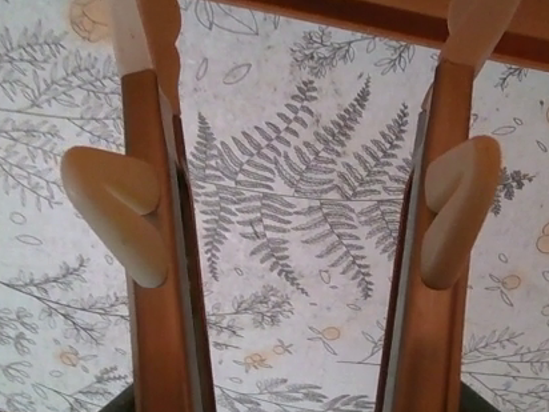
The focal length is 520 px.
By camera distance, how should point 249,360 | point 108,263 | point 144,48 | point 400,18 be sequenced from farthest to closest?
1. point 249,360
2. point 108,263
3. point 400,18
4. point 144,48

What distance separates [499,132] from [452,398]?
16.1 cm

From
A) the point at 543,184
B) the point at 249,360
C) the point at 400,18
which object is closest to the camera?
the point at 400,18

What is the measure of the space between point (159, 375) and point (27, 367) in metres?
0.23

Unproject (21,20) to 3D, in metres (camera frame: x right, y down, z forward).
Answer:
(-0.094, -0.068, 0.196)

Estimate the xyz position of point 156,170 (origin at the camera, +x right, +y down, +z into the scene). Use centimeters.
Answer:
(-1.9, -0.6, 8.6)

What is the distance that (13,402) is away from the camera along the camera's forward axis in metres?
0.28

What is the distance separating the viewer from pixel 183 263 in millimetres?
81

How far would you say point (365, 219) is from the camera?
0.23 meters

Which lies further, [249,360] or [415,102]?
[249,360]

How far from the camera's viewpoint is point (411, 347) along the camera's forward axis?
73 mm

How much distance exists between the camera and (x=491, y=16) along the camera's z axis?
0.290 ft

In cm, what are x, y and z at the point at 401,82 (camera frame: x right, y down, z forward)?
(4.9, -4.7, 20.1)

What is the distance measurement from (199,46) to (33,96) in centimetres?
6.9

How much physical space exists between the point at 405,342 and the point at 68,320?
0.22 metres

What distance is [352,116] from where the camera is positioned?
8.15 inches

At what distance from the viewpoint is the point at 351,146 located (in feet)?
0.70

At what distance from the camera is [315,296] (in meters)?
0.24

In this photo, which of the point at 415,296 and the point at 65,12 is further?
the point at 65,12

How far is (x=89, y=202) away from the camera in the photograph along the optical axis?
76mm

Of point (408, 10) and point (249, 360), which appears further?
point (249, 360)

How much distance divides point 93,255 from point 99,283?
0.050 ft

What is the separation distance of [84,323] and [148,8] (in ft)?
0.65
